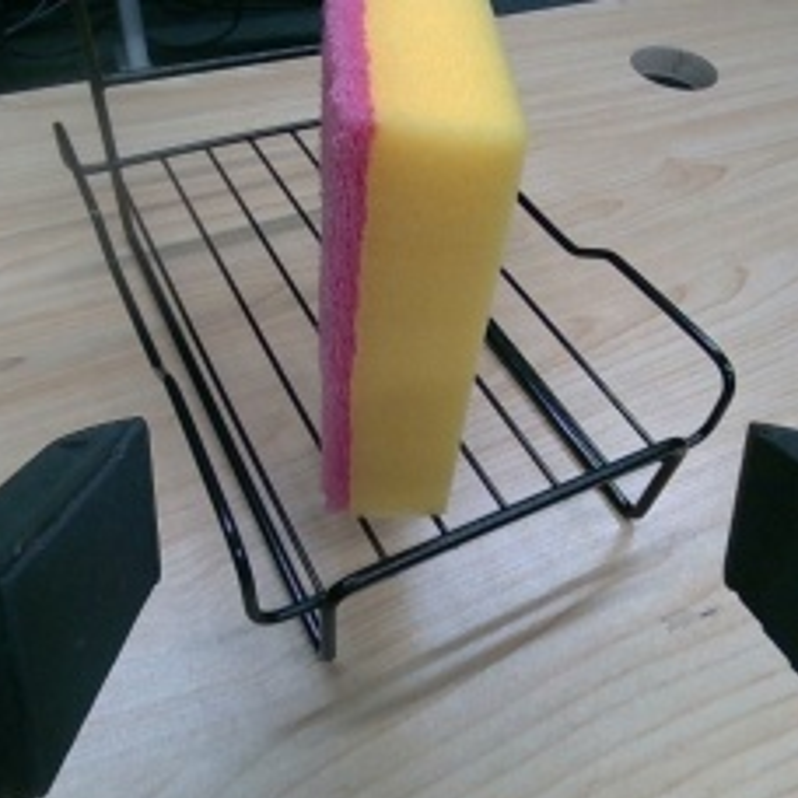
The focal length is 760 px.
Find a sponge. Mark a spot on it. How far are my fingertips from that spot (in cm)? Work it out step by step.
Where the fingertips would meet: at (432, 471), depth ≈ 11.4 cm
Sponge: at (421, 113), depth ≈ 11.1 cm
Forward = object depth − fingertip depth = 11.1 − 11.4 = -0.3 cm
Right of the fingertips ≈ -0.2 cm
Down from the fingertips ≈ -5.2 cm
Straight-line distance = √(forward² + right² + down²) = √((-0.3)² + (-0.2)² + (-5.2)²) = 5.2 cm
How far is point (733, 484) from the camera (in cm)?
25.2
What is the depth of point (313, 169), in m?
0.343
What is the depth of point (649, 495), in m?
0.227
